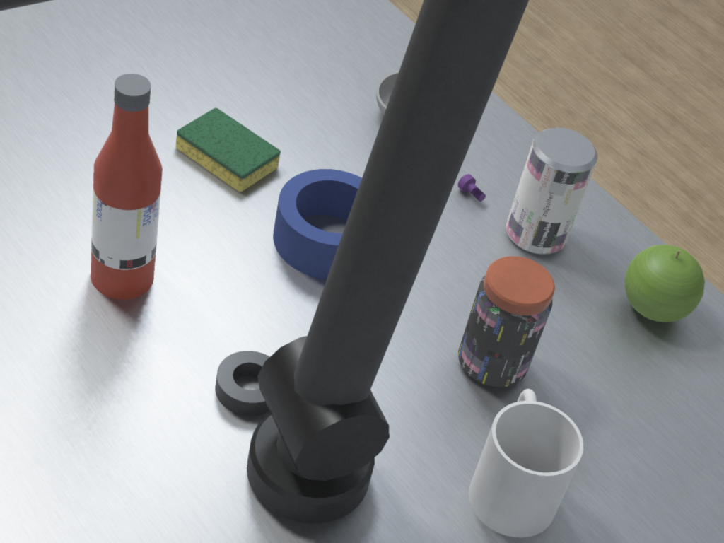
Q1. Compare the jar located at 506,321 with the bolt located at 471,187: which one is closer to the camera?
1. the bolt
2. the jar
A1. 2. the jar

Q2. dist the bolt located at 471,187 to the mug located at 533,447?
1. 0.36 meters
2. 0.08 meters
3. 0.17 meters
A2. 1. 0.36 meters

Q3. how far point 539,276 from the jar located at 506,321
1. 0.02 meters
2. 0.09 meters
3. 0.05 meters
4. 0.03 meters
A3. 3. 0.05 meters

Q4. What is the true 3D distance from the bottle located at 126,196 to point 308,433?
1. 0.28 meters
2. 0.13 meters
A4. 1. 0.28 meters

